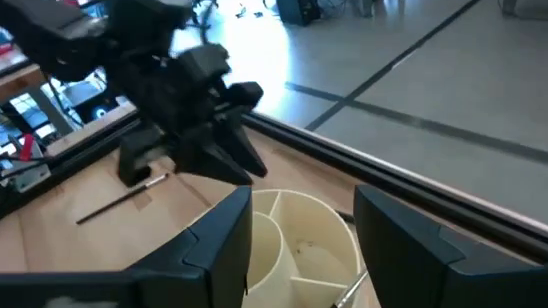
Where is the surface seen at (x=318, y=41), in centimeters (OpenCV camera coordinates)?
(40.6, -102.7, 293.3)

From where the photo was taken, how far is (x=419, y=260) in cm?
6.8

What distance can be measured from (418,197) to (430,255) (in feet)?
0.947

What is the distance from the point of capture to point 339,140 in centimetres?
178.9

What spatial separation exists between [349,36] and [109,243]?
2816 millimetres

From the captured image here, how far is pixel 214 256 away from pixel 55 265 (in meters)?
0.451

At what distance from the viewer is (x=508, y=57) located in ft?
6.443

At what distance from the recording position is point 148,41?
312 millimetres

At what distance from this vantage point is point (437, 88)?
190.8cm

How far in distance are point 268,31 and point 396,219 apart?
11.986 feet

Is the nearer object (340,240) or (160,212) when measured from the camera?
(340,240)

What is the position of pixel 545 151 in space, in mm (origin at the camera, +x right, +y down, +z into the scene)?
(1163, -11, 1362)

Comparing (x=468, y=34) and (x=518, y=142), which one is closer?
(x=518, y=142)

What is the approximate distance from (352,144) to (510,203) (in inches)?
29.35

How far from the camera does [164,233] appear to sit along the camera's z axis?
0.403m

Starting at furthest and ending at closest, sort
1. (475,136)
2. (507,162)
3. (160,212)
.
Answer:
(475,136), (507,162), (160,212)

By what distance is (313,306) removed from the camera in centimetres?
21.5

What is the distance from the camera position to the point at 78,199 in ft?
1.671

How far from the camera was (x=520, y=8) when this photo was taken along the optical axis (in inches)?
94.09

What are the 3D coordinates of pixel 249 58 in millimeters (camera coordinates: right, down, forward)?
(-230, -900, 3044)

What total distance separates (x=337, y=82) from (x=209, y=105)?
2.058 metres

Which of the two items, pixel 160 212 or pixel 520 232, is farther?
pixel 160 212

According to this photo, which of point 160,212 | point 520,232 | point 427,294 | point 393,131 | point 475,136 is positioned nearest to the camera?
point 427,294
